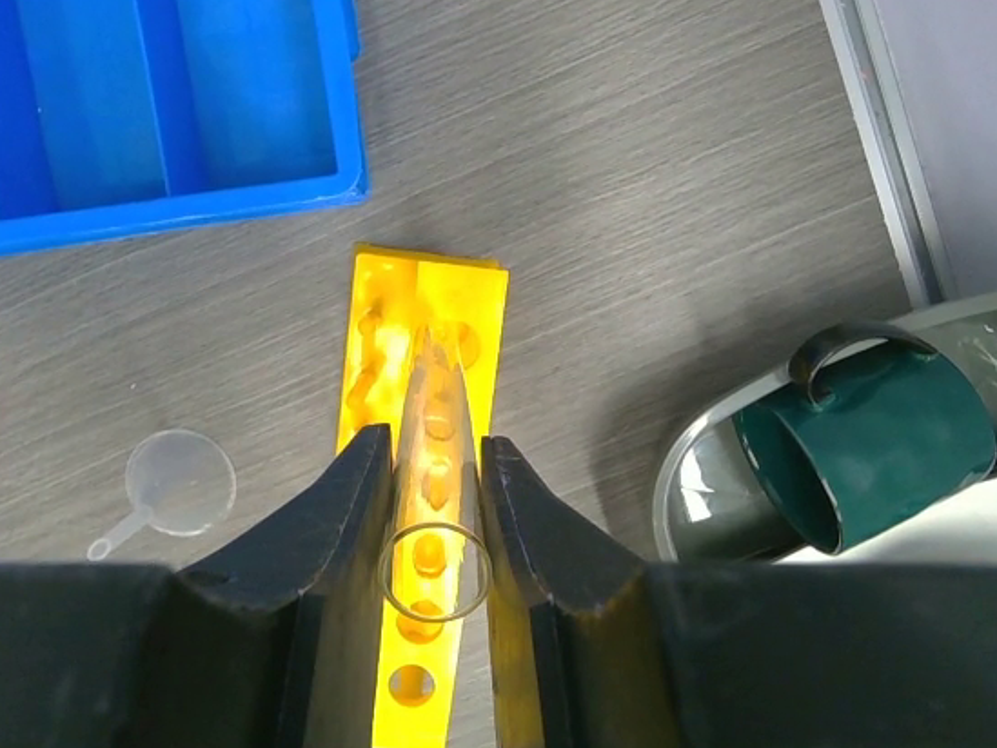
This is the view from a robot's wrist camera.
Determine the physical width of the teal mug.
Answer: My estimate is 116 mm.
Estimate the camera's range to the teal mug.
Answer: 320 mm from the camera.
